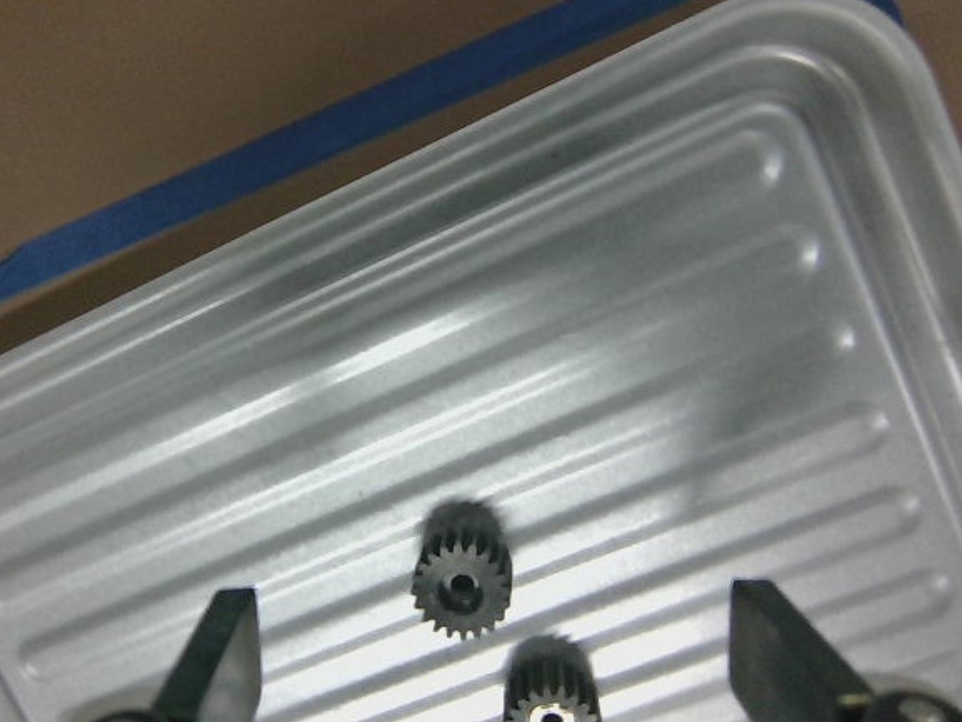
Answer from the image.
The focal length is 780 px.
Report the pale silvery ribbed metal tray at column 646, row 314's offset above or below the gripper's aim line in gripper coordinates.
The TCP, moving up or down in the gripper's own frame to center on the pale silvery ribbed metal tray at column 646, row 314, needs to go 0.059 m up.
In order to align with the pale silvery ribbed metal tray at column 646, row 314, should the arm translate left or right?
Right for the pale silvery ribbed metal tray at column 646, row 314.
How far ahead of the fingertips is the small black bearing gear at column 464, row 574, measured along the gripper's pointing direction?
That'd be 0.007 m.
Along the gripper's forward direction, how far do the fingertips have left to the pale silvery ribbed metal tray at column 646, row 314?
That'd be 0.009 m.
